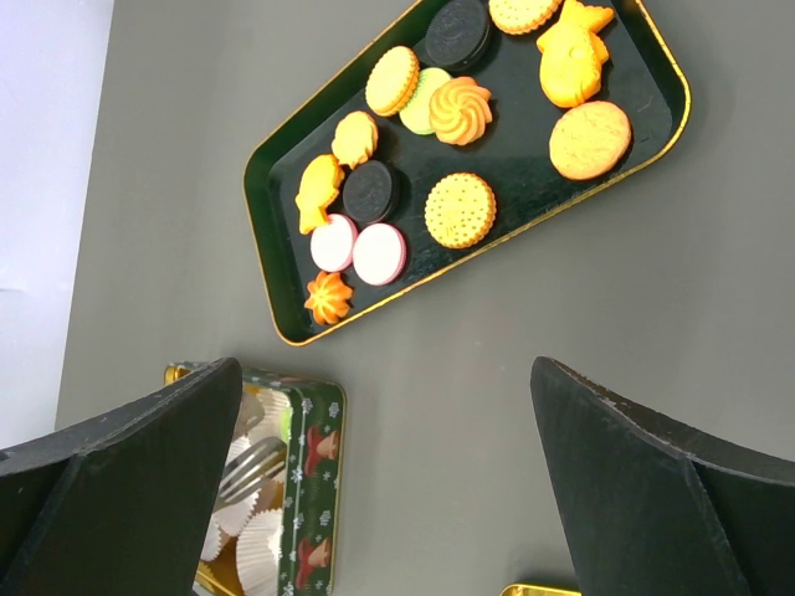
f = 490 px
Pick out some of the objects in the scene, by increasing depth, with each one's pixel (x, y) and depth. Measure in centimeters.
dark green tray: [642, 77], 25.9 cm
orange fish-shaped cookie: [573, 58], 26.4 cm
round yellow cookie: [586, 142], 26.4 cm
orange swirl cookie: [460, 112], 30.3 cm
round yellow cookie: [460, 210], 30.6 cm
black sandwich cookie: [458, 35], 31.3 cm
light green round cookie: [415, 116], 33.3 cm
orange swirl cookie: [391, 83], 33.6 cm
pink white round cookie: [379, 251], 34.7 cm
black sandwich cookie: [370, 193], 34.8 cm
orange swirl cookie: [354, 143], 35.6 cm
white paper baking cup: [256, 559], 36.7 cm
orange swirl cookie: [328, 298], 36.9 cm
orange fish-shaped cookie: [321, 181], 37.3 cm
white paper baking cup: [275, 404], 37.4 cm
pink white round cookie: [332, 245], 37.5 cm
metal fork: [252, 469], 38.4 cm
white paper baking cup: [232, 519], 39.3 cm

